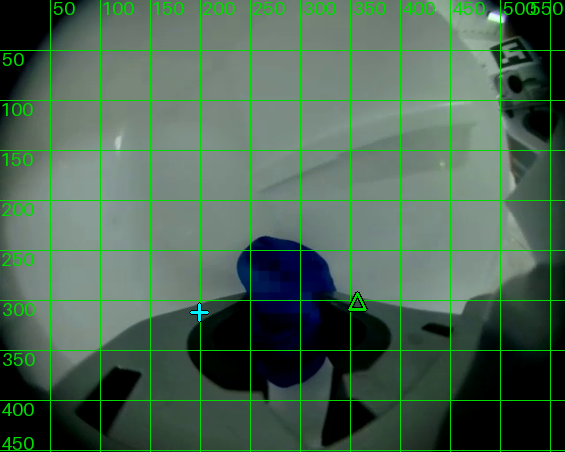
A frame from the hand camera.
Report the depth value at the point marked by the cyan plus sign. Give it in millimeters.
43 mm
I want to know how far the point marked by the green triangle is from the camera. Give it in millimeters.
52 mm
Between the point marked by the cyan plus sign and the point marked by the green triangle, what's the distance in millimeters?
68 mm
